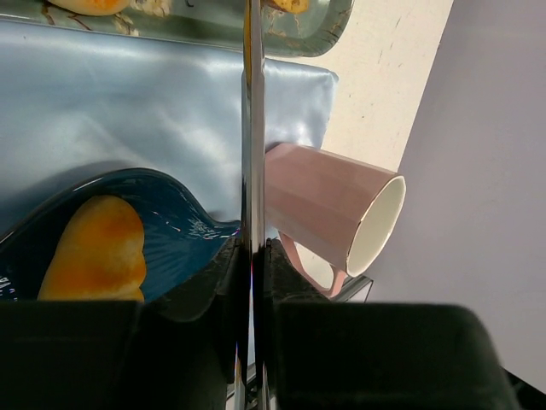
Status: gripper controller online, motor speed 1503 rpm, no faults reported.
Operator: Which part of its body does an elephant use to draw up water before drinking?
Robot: Its trunk
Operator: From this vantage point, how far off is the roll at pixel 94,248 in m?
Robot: about 0.17 metres
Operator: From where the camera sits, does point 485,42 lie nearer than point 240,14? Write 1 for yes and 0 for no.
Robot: 0
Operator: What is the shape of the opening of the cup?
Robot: The opening of the cup is round, appearing as an oval from this angle.
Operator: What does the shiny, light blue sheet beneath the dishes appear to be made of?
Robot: Satin-like fabric
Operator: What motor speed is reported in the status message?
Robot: The reported motor speed is 1503 rpm.
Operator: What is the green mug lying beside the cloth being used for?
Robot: The mug beside the cloth is pink rather than green, and it is lying on its side without any evident use.
